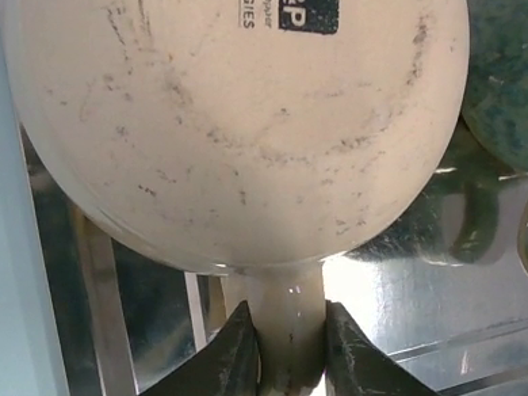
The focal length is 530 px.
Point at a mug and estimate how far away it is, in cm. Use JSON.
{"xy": [238, 91], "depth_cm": 8.6}
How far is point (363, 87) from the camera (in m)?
0.091
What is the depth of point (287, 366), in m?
0.128
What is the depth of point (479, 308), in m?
0.217
